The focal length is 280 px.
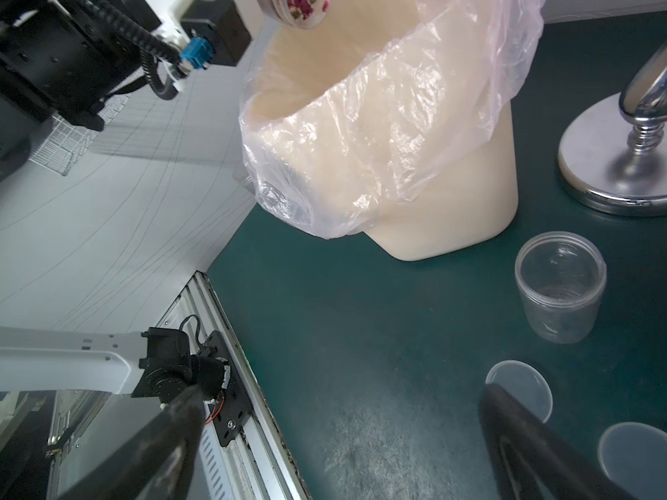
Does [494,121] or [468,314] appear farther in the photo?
[468,314]

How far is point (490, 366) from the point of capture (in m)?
0.295

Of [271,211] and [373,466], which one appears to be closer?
[271,211]

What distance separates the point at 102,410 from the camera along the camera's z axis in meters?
0.703

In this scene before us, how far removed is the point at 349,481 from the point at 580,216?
38.2 cm

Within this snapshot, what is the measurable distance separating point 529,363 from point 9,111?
1.552ft

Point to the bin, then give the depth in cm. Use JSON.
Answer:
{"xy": [449, 216], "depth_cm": 29.2}

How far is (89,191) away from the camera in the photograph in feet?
1.772

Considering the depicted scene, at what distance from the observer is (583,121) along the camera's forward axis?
1.057ft

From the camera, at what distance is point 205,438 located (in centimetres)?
47.0

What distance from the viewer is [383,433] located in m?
0.327

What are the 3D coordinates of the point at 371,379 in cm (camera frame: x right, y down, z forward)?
(4.9, 15.4, 36.1)

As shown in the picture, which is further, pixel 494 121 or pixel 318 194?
pixel 318 194

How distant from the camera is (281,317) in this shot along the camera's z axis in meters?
0.497

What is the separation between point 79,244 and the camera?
56.6cm

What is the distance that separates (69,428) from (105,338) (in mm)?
619

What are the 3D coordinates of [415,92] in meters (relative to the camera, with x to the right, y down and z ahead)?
(0.050, -0.088, 0.165)

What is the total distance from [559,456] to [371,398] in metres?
0.311
